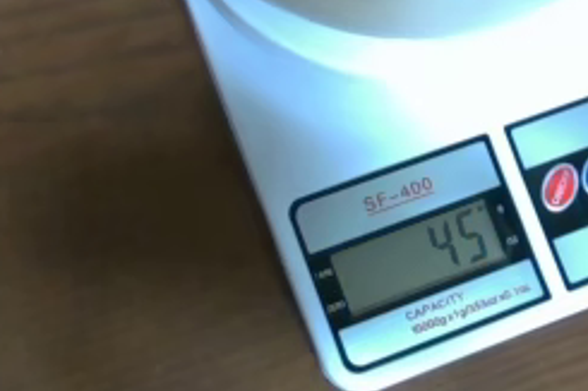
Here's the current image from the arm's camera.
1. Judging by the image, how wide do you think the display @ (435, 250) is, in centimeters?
2.0cm
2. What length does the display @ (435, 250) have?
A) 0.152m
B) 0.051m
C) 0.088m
B) 0.051m
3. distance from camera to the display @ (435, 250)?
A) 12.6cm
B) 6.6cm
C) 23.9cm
C) 23.9cm
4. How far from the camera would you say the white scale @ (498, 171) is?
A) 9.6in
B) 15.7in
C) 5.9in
A) 9.6in
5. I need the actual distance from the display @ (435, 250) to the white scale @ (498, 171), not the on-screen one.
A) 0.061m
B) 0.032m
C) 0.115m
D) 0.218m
B) 0.032m
